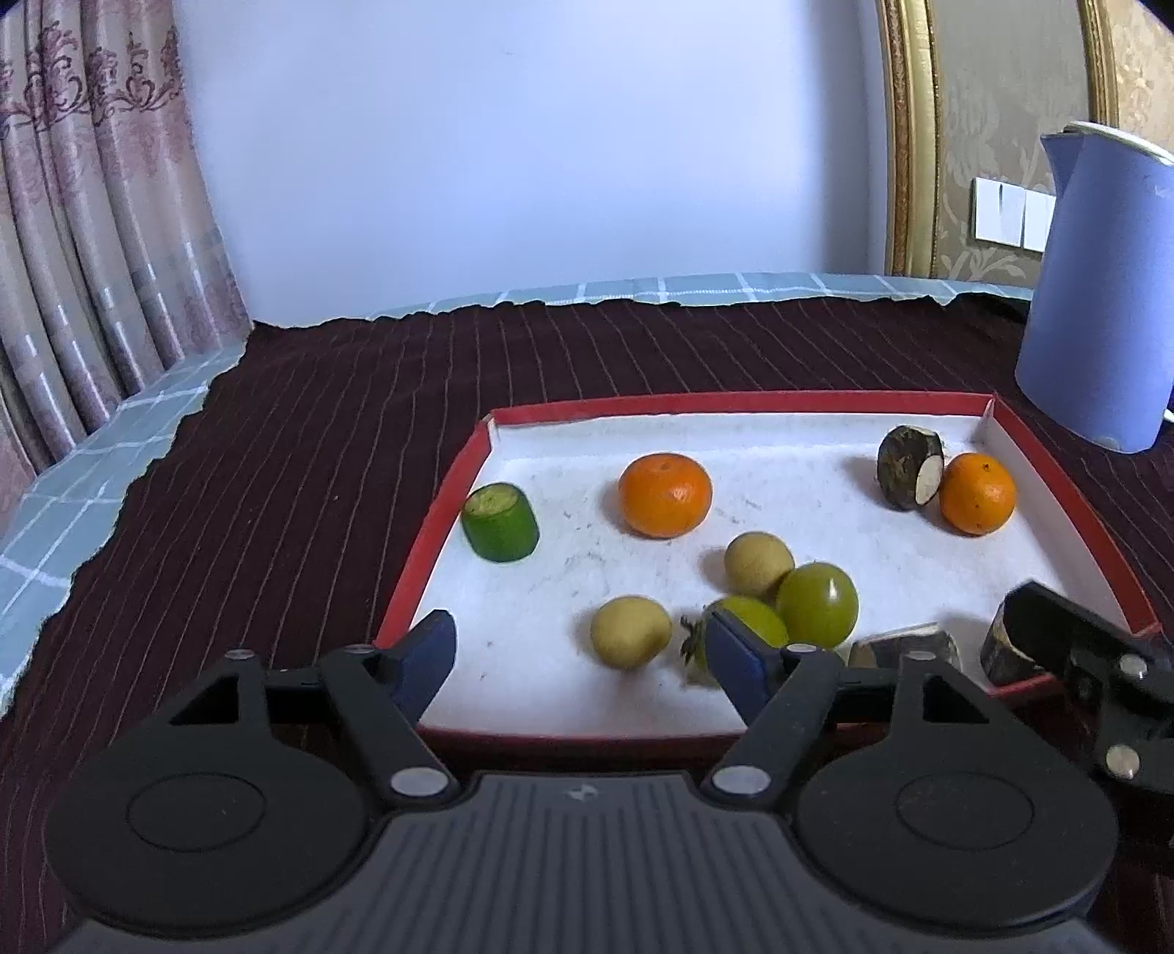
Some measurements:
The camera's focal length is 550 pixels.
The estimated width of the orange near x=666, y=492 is 0.04 m.
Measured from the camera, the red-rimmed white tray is 0.29 m away.
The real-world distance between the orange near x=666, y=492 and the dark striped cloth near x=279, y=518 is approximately 0.24 m.
